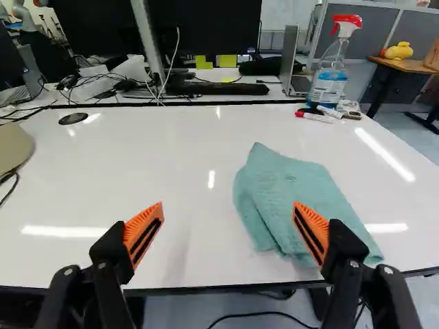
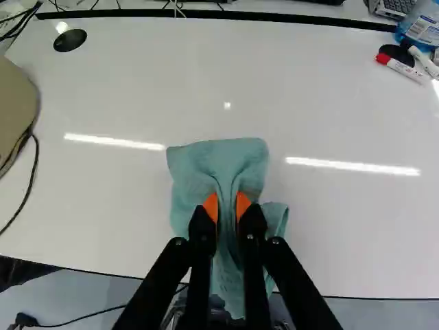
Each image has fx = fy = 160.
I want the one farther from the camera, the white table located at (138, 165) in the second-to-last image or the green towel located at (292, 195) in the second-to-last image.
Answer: the white table
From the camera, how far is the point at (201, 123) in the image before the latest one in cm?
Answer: 52.1 cm
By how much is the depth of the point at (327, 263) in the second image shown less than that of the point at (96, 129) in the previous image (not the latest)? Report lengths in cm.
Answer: 25.9 cm
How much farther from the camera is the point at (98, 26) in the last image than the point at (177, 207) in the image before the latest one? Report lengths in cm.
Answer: 13.8 cm
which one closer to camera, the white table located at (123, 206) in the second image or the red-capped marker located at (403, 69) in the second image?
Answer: the white table
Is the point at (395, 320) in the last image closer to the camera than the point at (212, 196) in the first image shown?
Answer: no
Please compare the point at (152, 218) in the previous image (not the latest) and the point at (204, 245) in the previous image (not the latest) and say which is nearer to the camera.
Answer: the point at (152, 218) in the previous image (not the latest)
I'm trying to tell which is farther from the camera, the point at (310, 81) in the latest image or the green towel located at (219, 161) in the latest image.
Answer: the point at (310, 81) in the latest image
